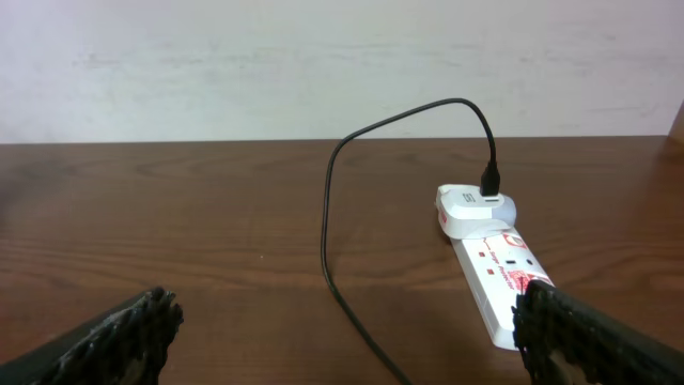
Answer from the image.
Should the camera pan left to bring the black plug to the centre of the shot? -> no
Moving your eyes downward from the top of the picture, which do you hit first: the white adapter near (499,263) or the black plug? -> the black plug
